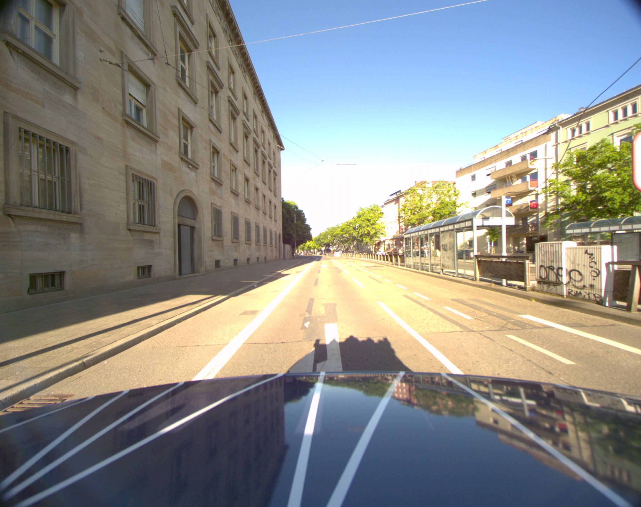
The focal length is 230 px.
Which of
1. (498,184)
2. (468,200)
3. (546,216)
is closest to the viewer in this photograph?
(546,216)

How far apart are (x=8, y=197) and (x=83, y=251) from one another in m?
2.16

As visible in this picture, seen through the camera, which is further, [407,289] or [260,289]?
[260,289]

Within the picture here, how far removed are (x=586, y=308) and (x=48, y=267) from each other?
1363 centimetres

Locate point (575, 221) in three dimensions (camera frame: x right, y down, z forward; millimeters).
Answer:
(26962, -3399, 24517)

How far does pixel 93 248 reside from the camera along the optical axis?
7662 millimetres

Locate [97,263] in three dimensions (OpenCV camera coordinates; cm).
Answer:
(-733, 33, 778)

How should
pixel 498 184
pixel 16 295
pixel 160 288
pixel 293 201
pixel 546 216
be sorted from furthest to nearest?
pixel 293 201
pixel 498 184
pixel 546 216
pixel 160 288
pixel 16 295

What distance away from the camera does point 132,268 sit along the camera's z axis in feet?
30.2

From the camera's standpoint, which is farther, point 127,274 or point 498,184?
point 498,184

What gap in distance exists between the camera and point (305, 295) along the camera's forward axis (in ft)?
29.9

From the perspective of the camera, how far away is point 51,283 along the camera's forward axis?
6.72 m

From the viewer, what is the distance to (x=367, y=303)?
7.29 meters

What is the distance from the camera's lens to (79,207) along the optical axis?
7.28 metres

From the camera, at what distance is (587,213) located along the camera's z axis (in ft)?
68.3

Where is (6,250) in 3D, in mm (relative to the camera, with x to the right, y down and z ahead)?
(-7367, -63, 5588)

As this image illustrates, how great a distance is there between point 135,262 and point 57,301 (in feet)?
9.57

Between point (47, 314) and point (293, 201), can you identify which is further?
point (293, 201)

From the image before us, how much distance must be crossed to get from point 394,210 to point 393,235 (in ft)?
22.5

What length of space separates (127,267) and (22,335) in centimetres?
464

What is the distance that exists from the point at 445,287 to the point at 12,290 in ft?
43.4

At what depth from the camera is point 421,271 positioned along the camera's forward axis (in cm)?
1488

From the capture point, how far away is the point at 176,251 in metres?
11.8
